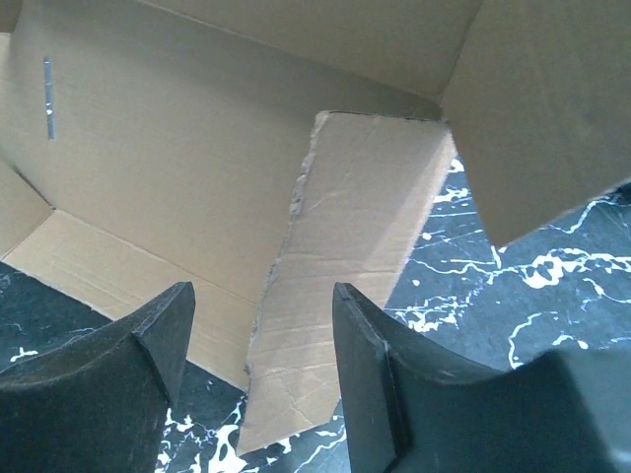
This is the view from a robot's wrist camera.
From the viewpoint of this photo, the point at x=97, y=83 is 24.1 cm away.
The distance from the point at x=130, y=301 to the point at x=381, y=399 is 25.7 cm.
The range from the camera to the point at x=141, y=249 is 31.0 cm.
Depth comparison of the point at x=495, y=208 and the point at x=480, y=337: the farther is the point at x=480, y=337.
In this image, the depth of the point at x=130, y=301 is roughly 29.4 cm.
